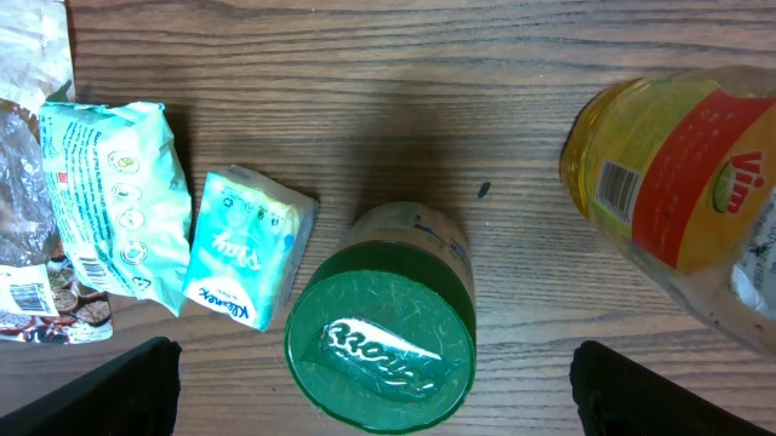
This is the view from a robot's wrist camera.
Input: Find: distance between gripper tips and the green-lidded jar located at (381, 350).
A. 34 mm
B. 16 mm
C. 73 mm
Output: A. 34 mm
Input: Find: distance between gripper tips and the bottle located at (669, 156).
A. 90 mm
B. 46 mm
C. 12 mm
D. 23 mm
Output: A. 90 mm
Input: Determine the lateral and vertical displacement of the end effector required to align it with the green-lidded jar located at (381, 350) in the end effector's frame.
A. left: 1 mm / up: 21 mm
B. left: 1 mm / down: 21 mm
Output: B. left: 1 mm / down: 21 mm
